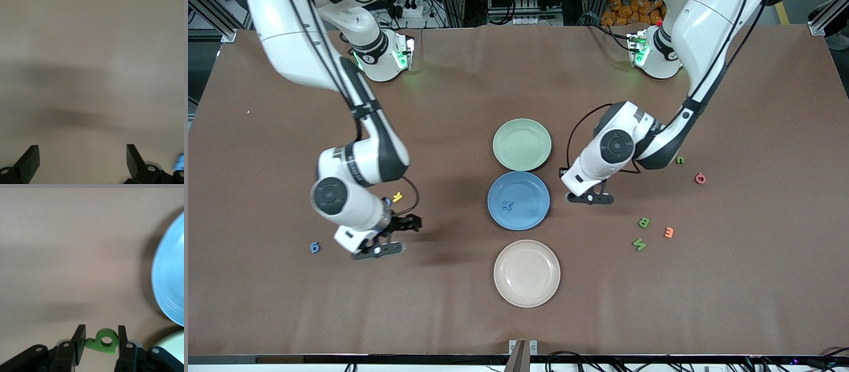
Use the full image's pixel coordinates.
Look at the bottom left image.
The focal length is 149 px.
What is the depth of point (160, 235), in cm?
21.4
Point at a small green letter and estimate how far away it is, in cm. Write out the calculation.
Location: (96, 344)
Edges: (99, 351), (106, 328)
Apparent size = sqrt((106 - 99)**2 + (351 - 328)**2) = 24 px
True size ~ 2.4 cm
Distance = focal length * true size / apparent size = 149 * 2.4 / 24 = 14.9 cm
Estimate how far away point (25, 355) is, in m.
0.10
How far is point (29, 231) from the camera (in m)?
0.20
